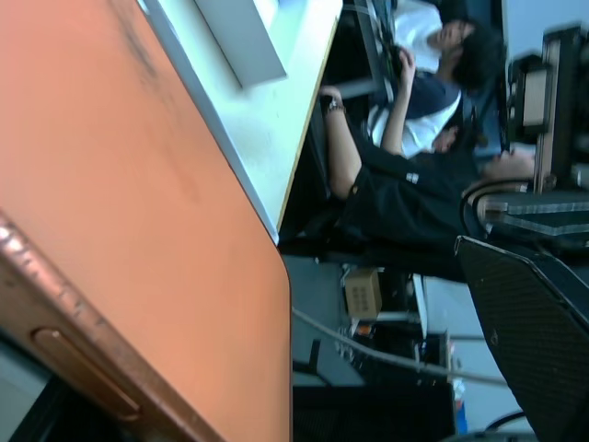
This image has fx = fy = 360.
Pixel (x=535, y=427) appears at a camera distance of 7 cm.
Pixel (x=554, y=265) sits 7 cm from the camera.
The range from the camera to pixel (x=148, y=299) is 9 cm.
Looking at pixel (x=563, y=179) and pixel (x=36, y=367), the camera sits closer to pixel (x=36, y=367).
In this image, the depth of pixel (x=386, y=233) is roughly 84 cm.
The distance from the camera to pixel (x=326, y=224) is 86 cm.
